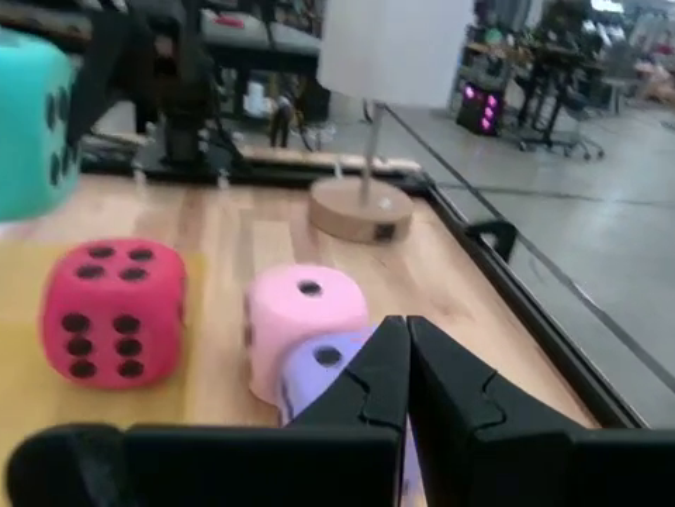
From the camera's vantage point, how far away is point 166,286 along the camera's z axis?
31.0 centimetres

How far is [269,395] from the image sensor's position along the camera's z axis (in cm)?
31.7

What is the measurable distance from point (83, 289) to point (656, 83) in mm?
6459

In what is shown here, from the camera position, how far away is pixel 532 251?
2.528 metres

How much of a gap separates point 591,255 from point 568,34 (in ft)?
9.769

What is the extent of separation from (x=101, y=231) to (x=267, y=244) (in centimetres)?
17.5

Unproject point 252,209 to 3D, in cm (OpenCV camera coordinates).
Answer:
(-10.9, -5.7, 60.2)

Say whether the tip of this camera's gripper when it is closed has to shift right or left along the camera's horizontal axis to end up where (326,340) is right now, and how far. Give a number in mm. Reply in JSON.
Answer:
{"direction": "left", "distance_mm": 23}

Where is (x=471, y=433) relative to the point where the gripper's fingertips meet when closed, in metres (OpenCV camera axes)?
(0.000, 0.004, -0.051)

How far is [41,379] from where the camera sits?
0.325 m

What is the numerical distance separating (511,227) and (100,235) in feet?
1.622

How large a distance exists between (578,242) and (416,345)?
9.812 feet

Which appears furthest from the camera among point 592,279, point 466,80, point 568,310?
point 466,80

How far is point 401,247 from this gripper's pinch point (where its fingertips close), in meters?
0.469

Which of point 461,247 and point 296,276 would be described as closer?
point 296,276

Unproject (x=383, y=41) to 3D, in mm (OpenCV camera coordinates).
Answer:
(46, -211, 454)

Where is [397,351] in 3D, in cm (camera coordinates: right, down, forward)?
(1.1, 1.8, 8.3)

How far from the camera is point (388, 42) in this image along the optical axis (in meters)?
0.454

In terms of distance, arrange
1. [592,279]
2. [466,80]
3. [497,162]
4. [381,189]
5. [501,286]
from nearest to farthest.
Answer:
1. [501,286]
2. [381,189]
3. [592,279]
4. [497,162]
5. [466,80]

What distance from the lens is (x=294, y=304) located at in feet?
1.004

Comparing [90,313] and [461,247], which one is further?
[461,247]

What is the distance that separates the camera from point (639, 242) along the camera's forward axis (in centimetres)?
282.0

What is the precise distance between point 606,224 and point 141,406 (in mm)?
3375

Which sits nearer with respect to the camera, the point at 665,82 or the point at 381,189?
the point at 381,189

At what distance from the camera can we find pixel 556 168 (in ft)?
13.050

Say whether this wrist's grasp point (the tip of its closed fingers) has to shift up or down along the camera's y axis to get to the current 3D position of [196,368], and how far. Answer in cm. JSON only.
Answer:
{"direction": "down", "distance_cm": 6.8}

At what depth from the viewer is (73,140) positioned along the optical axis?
0.844 feet
